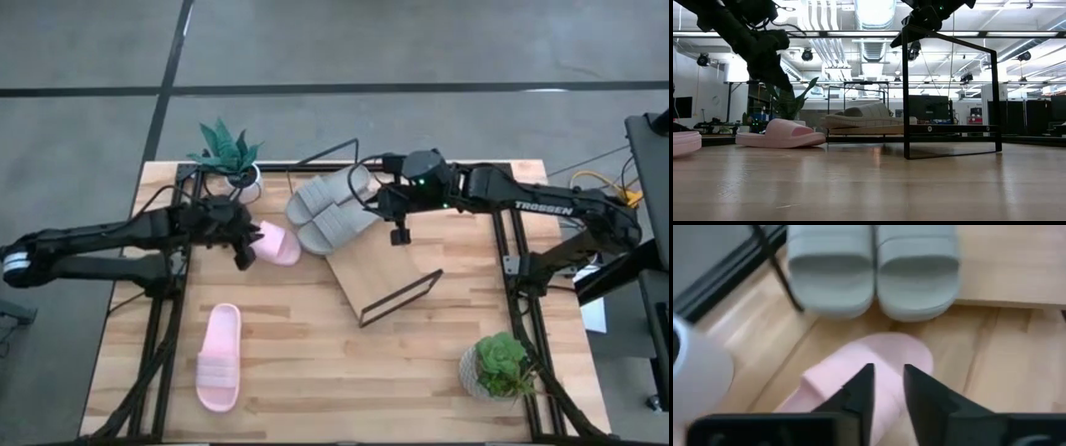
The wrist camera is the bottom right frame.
Is the pale pink foam slide at (886, 377) less than 35 millimeters away from the gripper tips or not? No.
